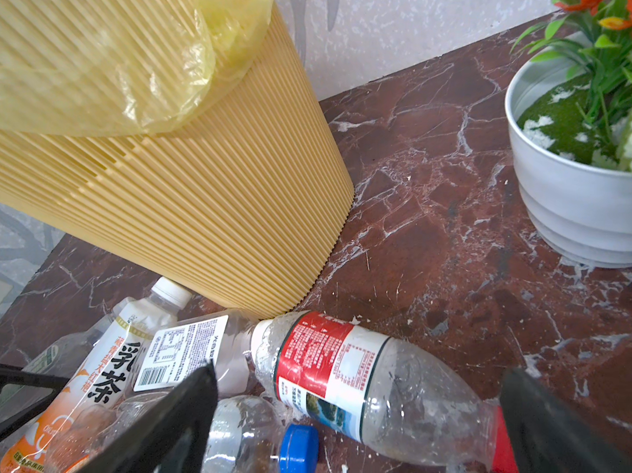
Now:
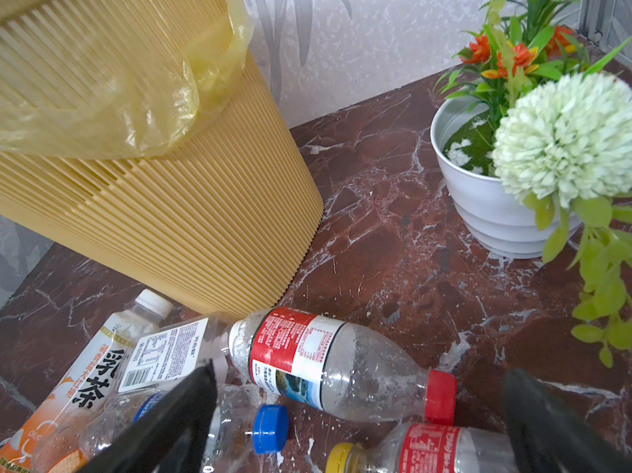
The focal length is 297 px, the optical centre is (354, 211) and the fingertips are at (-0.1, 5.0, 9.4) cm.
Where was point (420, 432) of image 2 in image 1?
out of view
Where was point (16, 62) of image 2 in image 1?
out of view
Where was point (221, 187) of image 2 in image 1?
[241, 170]
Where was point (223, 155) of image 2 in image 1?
[243, 131]
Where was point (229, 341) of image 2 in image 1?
[252, 344]
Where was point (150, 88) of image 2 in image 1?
[152, 44]
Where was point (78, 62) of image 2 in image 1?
[54, 4]
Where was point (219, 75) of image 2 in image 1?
[239, 30]
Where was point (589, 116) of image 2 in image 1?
out of view
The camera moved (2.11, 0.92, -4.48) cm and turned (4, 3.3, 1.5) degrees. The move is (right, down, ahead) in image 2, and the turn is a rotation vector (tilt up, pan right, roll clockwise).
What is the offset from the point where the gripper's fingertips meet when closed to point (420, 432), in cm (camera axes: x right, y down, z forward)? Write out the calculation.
In image 1: out of view, so can't triangulate
Estimated depth ≈ 18.2 cm
Right of the camera ≈ 4.1 cm
Down from the camera ≈ 12.7 cm
Offset = (right, down, depth) − fingertips = (4.1, 12.7, 18.2) − (-0.1, 5.0, 9.4) = (4.2, 7.7, 8.8) cm
Between the fingers? no
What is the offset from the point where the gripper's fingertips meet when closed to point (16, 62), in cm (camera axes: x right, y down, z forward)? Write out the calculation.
In image 1: out of view, so can't triangulate
Estimated depth ≈ 14.7 cm
Right of the camera ≈ -16.8 cm
Down from the camera ≈ -7.0 cm
Offset = (right, down, depth) − fingertips = (-16.8, -7.0, 14.7) − (-0.1, 5.0, 9.4) = (-16.7, -12.0, 5.3) cm
Between the fingers? no
